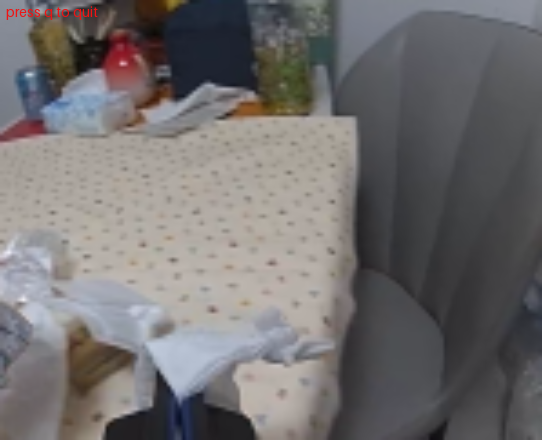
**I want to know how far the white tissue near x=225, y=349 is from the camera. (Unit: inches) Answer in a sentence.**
The white tissue near x=225, y=349 sits about 4.7 inches away.

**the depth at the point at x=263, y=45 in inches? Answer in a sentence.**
That's 27.3 inches.

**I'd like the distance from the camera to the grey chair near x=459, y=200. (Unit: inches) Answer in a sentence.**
It's 27.2 inches away.

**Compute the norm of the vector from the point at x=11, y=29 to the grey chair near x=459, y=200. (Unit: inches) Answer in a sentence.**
They're about 46.8 inches apart.

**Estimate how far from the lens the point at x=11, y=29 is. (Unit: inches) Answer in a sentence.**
I'd estimate 44.0 inches.

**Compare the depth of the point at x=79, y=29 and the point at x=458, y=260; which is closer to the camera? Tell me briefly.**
The point at x=458, y=260, I think.

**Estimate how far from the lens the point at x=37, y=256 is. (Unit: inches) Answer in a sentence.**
The point at x=37, y=256 sits about 14.9 inches away.

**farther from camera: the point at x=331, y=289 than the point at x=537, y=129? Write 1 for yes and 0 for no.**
0

